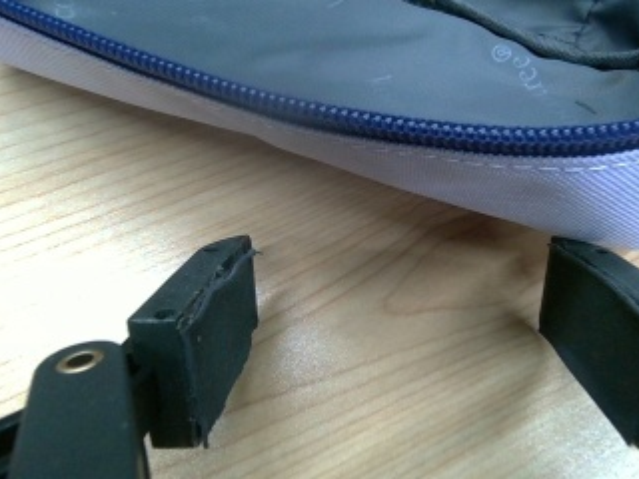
please estimate depth for the pencil case at [492, 170]
Report lengths in inches. Return JSON.

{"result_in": 3.1}

Which one is more in the foreground, the point at [544, 270] or the point at [510, 108]? Return JSON.

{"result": "point at [544, 270]"}

Let me know the depth of the point at [266, 280]. Report lengths in inches. Return JSON.

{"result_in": 4.5}

Looking at this photo, is the point at [124, 282] or the point at [342, 92] farther from where the picture was taken? Return JSON.

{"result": "point at [342, 92]"}

Verify: the point at [396, 196] has smaller depth from the camera than the point at [246, 48]. Return JSON.

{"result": true}

